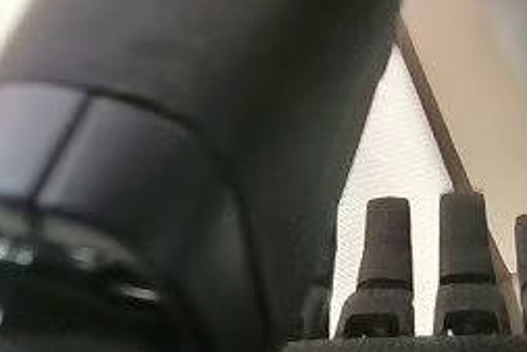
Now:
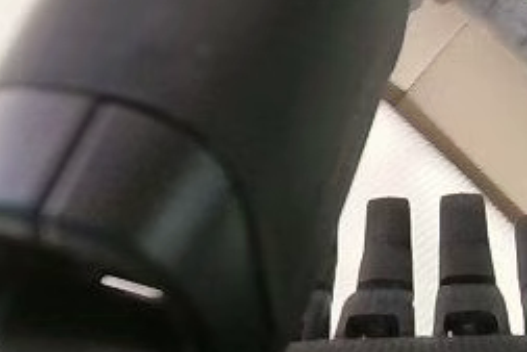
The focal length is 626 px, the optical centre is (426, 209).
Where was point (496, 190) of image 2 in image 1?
out of view
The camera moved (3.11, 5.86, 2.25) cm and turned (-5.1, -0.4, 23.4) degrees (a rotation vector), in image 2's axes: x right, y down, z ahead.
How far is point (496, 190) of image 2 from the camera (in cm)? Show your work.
Match in image 1: out of view, so can't triangulate
Depth ≈ 28.0 cm
